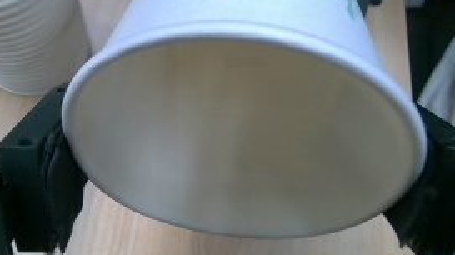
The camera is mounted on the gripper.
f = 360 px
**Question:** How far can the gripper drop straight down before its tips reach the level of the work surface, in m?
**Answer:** 0.125

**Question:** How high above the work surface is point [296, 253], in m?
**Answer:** 0.000

